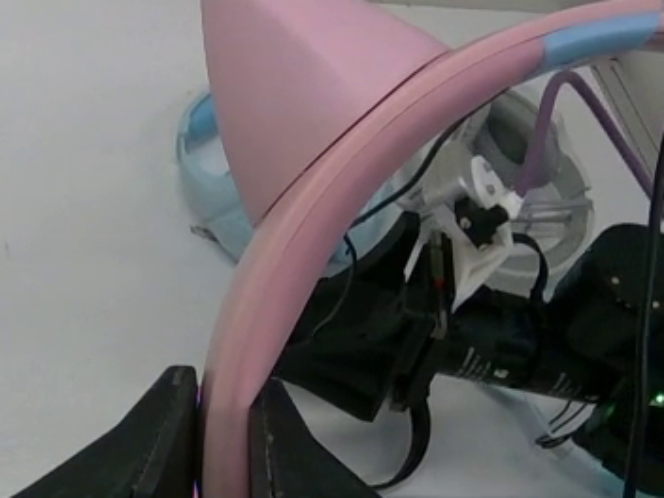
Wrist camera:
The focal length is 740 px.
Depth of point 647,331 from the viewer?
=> approximately 38.0 cm
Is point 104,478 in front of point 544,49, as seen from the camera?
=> yes
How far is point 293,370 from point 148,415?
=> approximately 34.5 cm
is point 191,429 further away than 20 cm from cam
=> no
